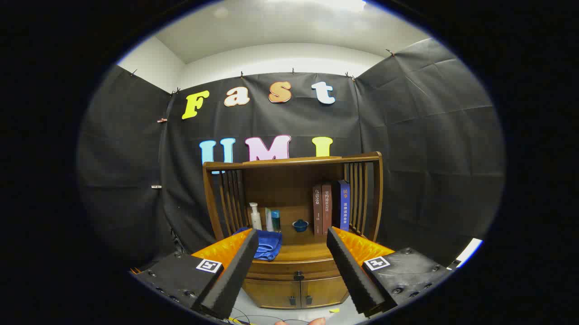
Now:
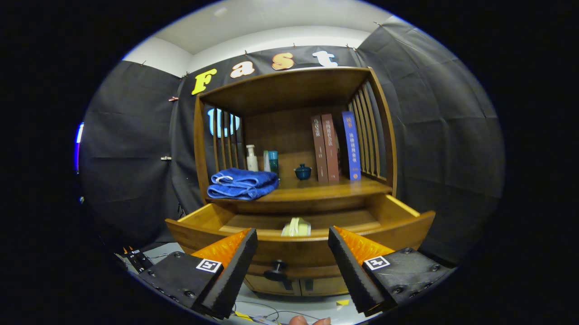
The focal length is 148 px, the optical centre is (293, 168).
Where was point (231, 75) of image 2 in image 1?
[225, 102]
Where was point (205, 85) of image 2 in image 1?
[196, 109]
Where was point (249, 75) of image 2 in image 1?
[243, 105]
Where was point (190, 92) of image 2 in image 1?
[180, 115]
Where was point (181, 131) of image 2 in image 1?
[171, 158]
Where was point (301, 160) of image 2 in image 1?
[298, 214]
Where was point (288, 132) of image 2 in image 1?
[287, 187]
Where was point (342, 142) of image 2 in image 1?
[336, 204]
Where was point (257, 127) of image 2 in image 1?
[257, 180]
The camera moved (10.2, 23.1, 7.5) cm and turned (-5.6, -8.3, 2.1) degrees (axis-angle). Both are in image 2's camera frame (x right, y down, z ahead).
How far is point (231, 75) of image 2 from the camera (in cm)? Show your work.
Same point in image 1: (225, 102)
Lens distortion: too large to triangulate
Depth by eye ≈ 100.9 cm
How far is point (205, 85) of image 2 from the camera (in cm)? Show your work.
Same point in image 1: (196, 109)
Lens distortion: too large to triangulate
Depth by eye ≈ 101.7 cm
